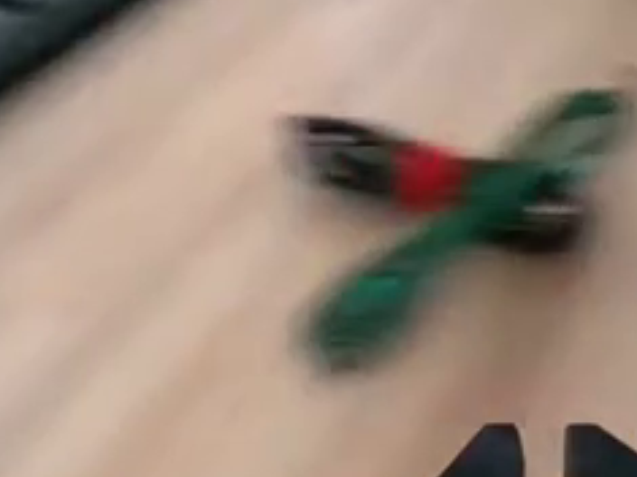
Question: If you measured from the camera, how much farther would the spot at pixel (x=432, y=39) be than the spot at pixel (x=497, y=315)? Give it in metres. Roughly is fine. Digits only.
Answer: 0.14

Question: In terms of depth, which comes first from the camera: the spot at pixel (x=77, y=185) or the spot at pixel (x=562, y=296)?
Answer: spot at pixel (x=562, y=296)

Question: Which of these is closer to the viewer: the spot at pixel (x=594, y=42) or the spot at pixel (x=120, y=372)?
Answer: spot at pixel (x=120, y=372)

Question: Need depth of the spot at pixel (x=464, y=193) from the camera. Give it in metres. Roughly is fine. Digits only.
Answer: 0.35

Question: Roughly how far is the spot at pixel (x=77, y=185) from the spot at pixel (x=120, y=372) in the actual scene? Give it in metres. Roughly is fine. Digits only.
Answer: 0.10

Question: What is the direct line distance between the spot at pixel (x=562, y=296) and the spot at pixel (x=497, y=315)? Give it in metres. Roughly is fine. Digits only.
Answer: 0.03

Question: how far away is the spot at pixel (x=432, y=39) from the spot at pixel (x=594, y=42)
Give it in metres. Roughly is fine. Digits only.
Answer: 0.09

